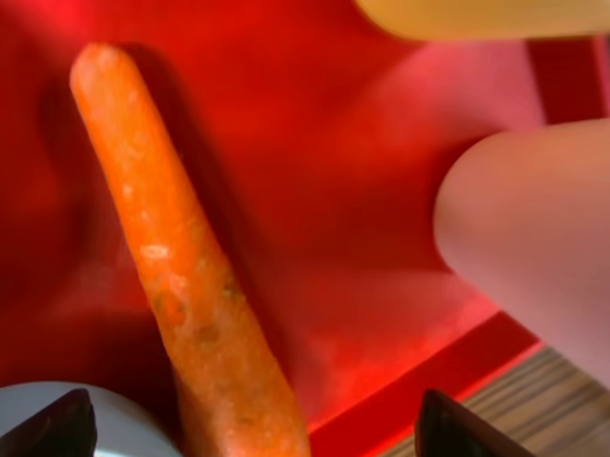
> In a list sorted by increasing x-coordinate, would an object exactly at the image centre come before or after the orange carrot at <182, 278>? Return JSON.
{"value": "after"}
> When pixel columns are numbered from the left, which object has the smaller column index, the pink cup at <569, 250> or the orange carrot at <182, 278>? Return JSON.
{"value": "the orange carrot"}
